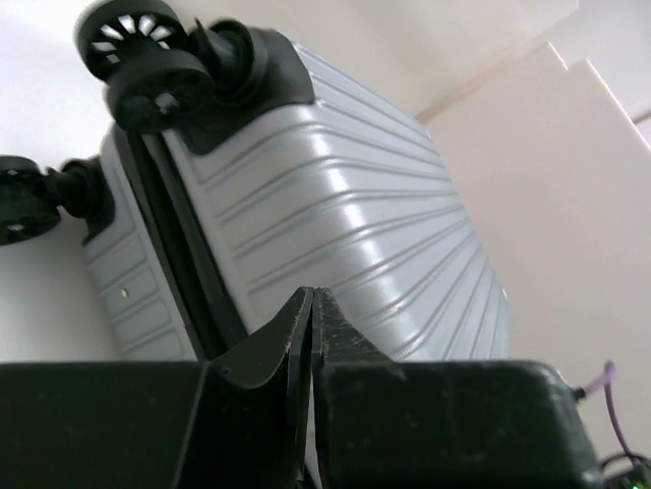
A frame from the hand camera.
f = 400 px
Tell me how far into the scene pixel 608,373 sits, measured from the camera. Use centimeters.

Approx. 67.2 centimeters

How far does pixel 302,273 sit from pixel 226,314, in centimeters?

Approx. 5.8 centimeters

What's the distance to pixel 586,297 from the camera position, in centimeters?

Approx. 71.4 centimeters

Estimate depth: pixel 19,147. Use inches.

Approx. 12.0 inches

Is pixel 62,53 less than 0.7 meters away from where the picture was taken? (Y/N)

Y

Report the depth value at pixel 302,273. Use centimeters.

Approx. 20.6 centimeters

